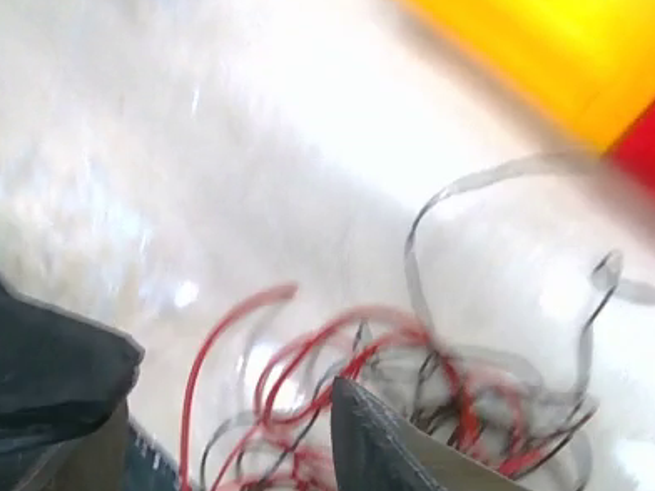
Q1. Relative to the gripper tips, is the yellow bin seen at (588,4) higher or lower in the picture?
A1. higher

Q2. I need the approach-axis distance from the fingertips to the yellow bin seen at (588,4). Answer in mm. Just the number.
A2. 190

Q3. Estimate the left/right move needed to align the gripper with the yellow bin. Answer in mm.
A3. right by 149

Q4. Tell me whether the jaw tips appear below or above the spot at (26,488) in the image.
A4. above

